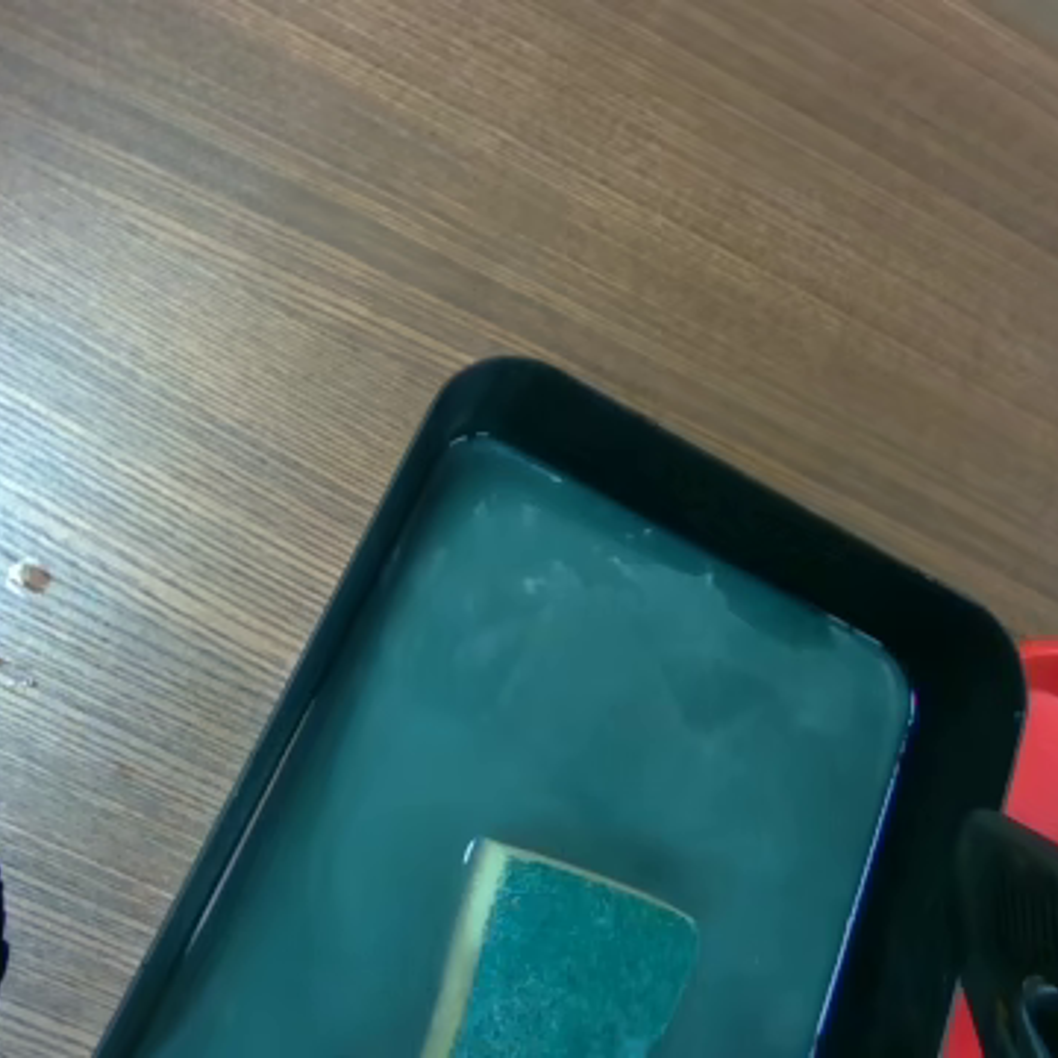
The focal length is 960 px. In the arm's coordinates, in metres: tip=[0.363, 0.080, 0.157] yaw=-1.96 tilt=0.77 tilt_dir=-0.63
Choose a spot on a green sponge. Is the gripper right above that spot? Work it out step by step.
Green sponge: pixel (574, 950)
Going straight down, the gripper lands at: (330, 829)
Error right in the picture ~ 0.058 m
Error up in the picture ~ -0.027 m
Picture right, in the arm's axes = (cos(yaw), sin(yaw)) = (cos(-1.96), sin(-1.96)) = (-0.379, -0.925)
Picture up, in the arm's axes = (-sin(yaw), cos(yaw)) = (0.925, -0.379)
Move = error right * picture right + error up * picture up = 0.058 * (-0.379, -0.925) + (-0.027) * (0.925, -0.379) = (-0.047, -0.043) m
New position = tip + move = (0.363, 0.080) + (-0.047, -0.043) = (0.316, 0.037) m
Distance to move = sqrt((-0.047)**2 + (-0.043)**2) = 0.064 m
Lined up (within 0.02 m)? 0.064 >= 0.02, so no
